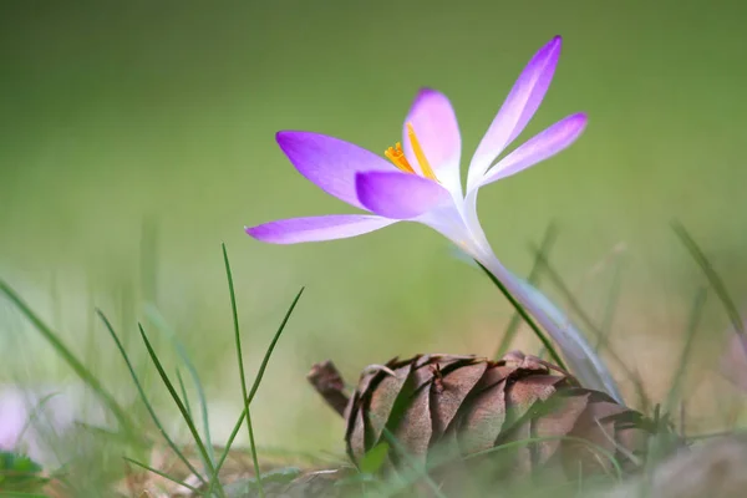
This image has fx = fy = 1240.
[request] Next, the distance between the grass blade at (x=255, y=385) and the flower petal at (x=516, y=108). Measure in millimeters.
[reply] 79 mm
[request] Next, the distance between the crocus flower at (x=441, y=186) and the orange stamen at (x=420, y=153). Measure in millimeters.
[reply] 37 mm
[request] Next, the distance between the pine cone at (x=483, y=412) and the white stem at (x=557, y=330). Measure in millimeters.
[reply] 24 mm
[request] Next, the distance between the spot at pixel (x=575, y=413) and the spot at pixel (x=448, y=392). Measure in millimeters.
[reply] 26 mm
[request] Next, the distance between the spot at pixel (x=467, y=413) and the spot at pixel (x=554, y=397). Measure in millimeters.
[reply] 18 mm
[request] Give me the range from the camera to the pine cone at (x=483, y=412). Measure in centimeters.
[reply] 24.4 cm
